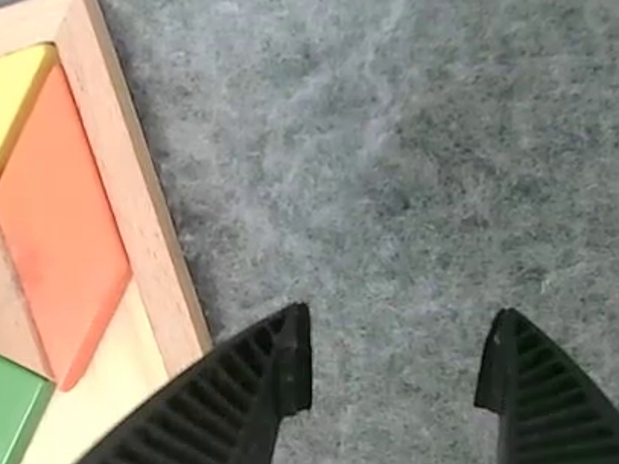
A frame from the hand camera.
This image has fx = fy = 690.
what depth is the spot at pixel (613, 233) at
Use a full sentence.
Along the camera's viewing axis, the spot at pixel (613, 233) is 166 millimetres out.

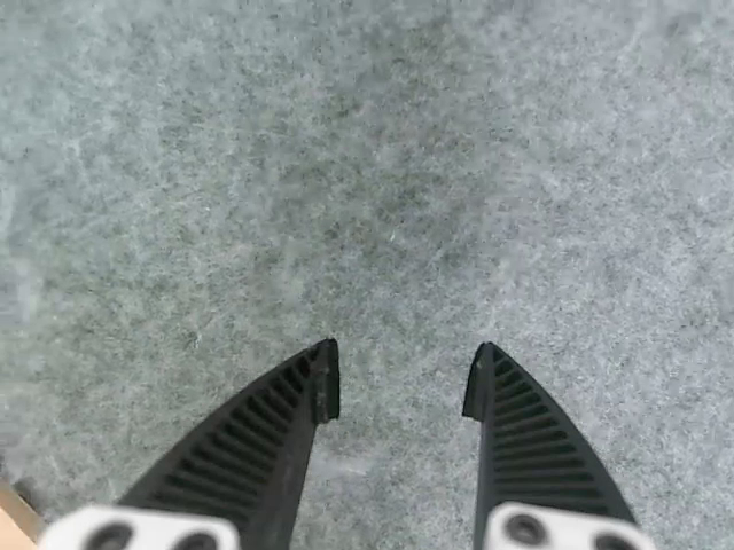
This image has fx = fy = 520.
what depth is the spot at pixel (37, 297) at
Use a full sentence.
Along the camera's viewing axis, the spot at pixel (37, 297) is 179 millimetres out.

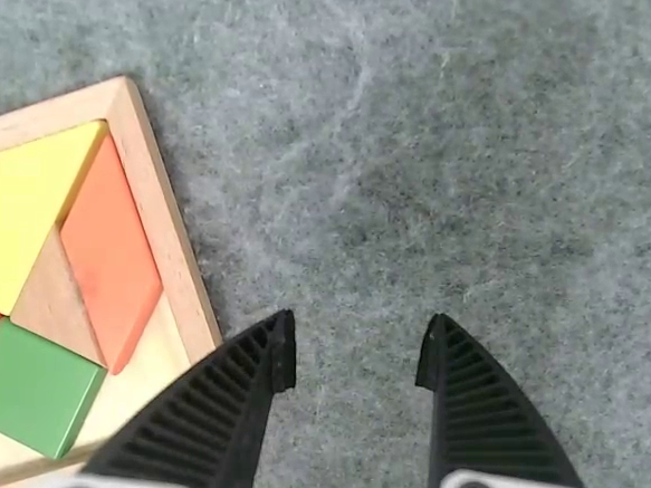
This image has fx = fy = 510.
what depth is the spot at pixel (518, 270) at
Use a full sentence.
Along the camera's viewing axis, the spot at pixel (518, 270) is 170 millimetres out.

